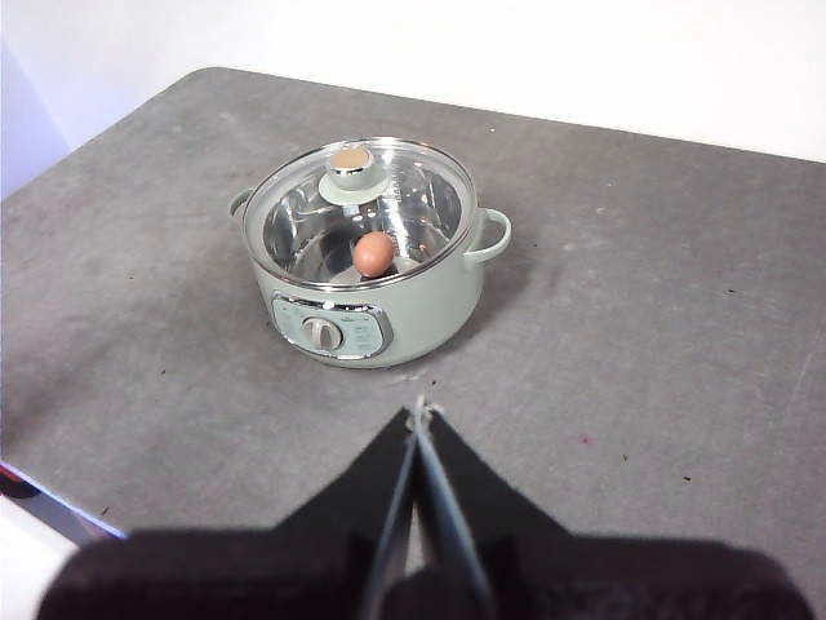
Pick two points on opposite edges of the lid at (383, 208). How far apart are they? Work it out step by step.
True size ≈ 23.3 cm
Endpoints: (246, 239), (472, 189)
Size in pixels = √((472 − 246)² + (239 − 189)²) = 231 px
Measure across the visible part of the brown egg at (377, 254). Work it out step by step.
True size ≈ 4.2 cm
Endpoints: (354, 254), (392, 254)
Size in pixels = 392 − 354 = 38 px
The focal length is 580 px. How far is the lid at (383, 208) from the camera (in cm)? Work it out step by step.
Depth = focal length × true size ÷ size in pixels = 580 × 23.3 ÷ 231 = 58.5 cm
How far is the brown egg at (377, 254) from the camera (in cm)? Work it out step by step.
Depth = focal length × true size ÷ size in pixels = 580 × 4.2 ÷ 38 = 64.1 cm
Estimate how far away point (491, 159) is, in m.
0.852
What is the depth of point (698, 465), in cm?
51.3
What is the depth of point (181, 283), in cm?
73.4
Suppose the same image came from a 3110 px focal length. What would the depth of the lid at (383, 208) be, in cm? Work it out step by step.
Depth = focal length × true size ÷ size in pixels = 3110 × 23.3 ÷ 231 = 313.7 cm
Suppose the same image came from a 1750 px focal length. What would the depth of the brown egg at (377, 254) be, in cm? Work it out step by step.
Depth = focal length × true size ÷ size in pixels = 1750 × 4.2 ÷ 38 = 193.4 cm
